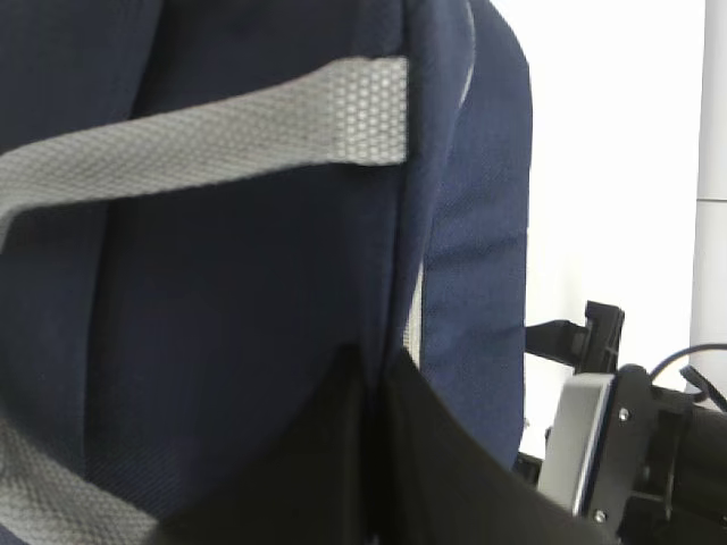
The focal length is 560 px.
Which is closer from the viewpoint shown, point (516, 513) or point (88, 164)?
point (516, 513)

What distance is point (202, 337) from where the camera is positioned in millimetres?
121

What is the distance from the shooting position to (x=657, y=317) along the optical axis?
692 millimetres

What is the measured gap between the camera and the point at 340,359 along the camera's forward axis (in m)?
0.108

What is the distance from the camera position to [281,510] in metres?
0.060

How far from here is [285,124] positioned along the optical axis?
0.100m

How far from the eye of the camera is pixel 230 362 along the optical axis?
0.396ft

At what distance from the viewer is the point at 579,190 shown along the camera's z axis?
0.554m

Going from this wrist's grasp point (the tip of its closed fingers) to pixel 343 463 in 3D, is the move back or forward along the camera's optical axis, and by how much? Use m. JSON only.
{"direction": "back", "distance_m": 0.048}

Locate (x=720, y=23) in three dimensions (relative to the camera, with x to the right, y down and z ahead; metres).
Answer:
(0.466, -0.301, 0.734)

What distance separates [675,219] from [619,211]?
143 millimetres

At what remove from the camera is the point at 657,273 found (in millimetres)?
681

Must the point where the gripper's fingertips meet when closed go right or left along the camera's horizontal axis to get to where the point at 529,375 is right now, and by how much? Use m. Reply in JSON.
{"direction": "right", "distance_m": 0.155}

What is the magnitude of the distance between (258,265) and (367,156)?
35 mm

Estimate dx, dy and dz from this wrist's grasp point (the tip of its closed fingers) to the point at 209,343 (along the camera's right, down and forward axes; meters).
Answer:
(-0.035, -0.012, 0.000)

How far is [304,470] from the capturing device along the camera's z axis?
71 mm

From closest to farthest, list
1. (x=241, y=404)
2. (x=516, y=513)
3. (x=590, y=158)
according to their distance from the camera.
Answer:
1. (x=516, y=513)
2. (x=241, y=404)
3. (x=590, y=158)

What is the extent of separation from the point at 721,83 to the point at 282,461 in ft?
2.834

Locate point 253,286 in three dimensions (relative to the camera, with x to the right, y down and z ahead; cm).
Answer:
(-2.3, 0.7, 11.9)

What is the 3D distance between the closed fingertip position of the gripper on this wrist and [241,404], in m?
0.029

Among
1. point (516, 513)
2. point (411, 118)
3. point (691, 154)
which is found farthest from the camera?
point (691, 154)

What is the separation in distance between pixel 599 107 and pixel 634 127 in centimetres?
7.8

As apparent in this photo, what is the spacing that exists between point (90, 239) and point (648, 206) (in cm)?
66.0

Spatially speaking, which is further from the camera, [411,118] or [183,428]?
[183,428]

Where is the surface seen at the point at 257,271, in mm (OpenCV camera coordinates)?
(-22, 4, 118)

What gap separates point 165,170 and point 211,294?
2.9 cm
